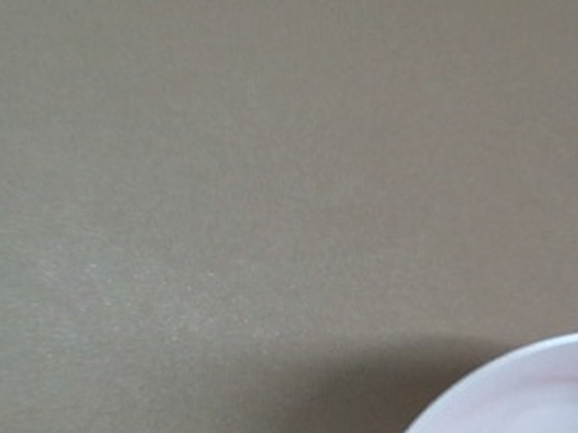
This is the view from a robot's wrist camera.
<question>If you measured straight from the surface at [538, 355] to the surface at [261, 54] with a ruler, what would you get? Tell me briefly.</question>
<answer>The 3D distance between the surface at [538, 355] and the surface at [261, 54] comes to 0.112 m.</answer>
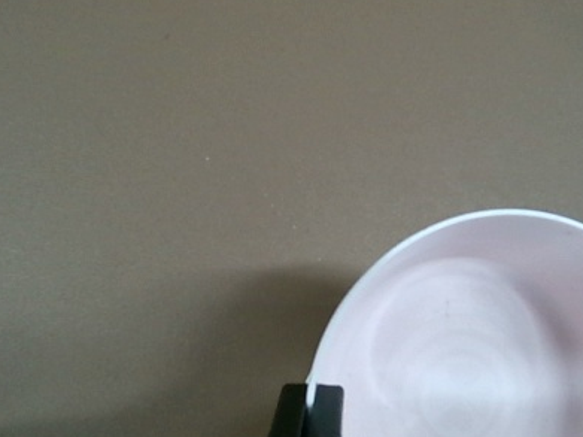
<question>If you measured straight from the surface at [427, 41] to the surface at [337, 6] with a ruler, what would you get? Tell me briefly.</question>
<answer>The 3D distance between the surface at [427, 41] and the surface at [337, 6] comes to 0.045 m.</answer>
